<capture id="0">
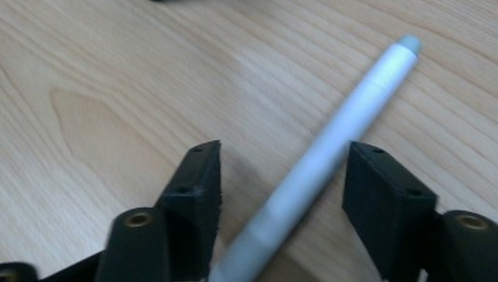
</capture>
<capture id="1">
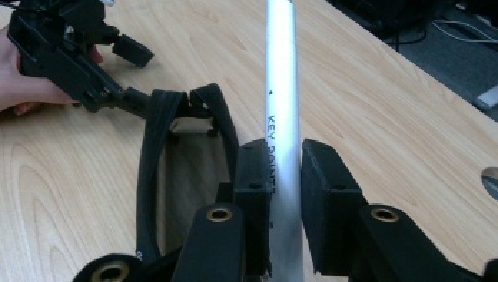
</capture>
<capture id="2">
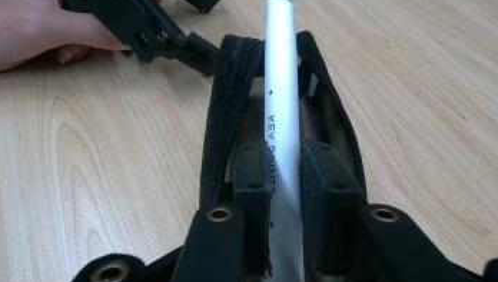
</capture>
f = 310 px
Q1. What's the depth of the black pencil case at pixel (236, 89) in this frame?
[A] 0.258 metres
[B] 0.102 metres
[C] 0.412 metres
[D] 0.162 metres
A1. D

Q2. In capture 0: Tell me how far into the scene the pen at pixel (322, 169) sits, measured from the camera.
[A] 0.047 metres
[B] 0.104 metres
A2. B

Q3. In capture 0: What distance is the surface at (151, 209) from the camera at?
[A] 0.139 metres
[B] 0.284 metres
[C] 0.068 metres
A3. C

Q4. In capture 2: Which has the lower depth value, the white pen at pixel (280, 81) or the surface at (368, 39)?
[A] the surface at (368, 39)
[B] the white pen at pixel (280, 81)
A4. B

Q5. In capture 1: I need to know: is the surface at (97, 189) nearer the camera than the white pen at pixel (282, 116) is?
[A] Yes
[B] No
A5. B

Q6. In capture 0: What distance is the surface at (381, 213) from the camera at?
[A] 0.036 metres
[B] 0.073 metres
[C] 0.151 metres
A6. B

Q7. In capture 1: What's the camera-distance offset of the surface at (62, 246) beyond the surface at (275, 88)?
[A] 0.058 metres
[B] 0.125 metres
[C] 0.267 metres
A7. B

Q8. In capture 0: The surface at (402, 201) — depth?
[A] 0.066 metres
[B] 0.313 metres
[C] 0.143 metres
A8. A

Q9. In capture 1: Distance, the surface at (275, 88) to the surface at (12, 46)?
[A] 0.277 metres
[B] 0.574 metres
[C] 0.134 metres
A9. A

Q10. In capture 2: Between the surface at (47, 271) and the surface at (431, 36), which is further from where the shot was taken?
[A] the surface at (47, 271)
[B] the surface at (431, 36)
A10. B

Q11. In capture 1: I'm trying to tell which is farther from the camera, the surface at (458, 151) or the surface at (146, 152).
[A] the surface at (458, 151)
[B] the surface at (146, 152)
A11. A

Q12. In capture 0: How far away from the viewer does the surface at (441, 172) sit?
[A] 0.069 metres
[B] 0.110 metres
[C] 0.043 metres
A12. B

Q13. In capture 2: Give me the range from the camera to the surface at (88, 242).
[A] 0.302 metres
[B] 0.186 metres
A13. B

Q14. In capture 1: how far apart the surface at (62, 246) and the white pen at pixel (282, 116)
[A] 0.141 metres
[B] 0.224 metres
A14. B

